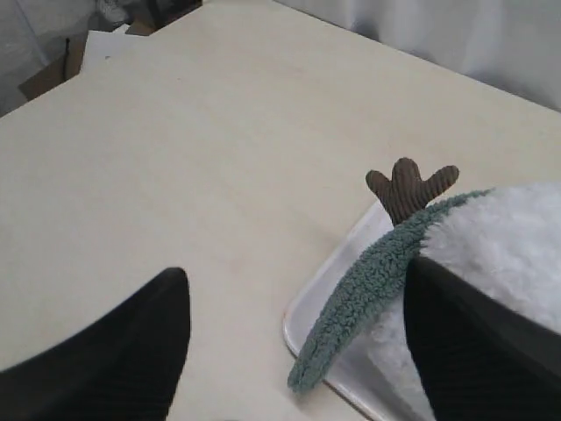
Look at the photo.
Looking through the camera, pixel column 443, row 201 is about 254 mm away.
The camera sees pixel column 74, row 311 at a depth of 388 mm.
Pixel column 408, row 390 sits 268 mm from the camera.
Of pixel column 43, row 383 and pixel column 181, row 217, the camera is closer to pixel column 43, row 383.
